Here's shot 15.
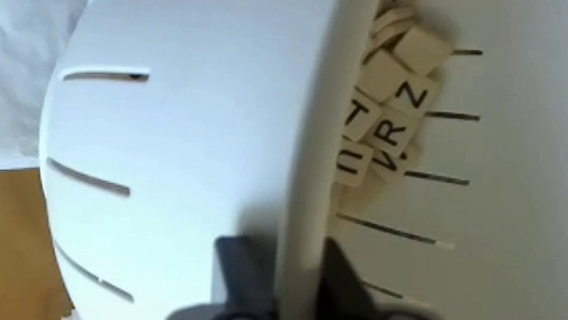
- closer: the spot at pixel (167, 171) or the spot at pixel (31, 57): the spot at pixel (167, 171)
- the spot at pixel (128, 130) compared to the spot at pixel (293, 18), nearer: the spot at pixel (293, 18)
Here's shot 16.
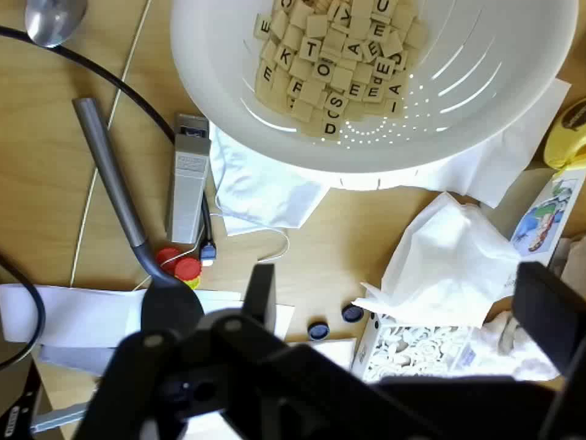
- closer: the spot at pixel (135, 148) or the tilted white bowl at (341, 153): the tilted white bowl at (341, 153)
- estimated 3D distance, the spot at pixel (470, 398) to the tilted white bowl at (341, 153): 18.7 cm
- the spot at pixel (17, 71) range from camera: 41.6 cm
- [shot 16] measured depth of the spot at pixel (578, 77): 49.1 cm
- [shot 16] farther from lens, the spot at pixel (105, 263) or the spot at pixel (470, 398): the spot at pixel (105, 263)
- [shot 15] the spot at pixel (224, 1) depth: 17.3 cm
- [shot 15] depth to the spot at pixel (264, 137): 15.5 cm
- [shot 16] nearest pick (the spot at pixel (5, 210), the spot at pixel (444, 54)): the spot at pixel (444, 54)
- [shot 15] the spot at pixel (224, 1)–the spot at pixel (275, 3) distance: 1.7 cm
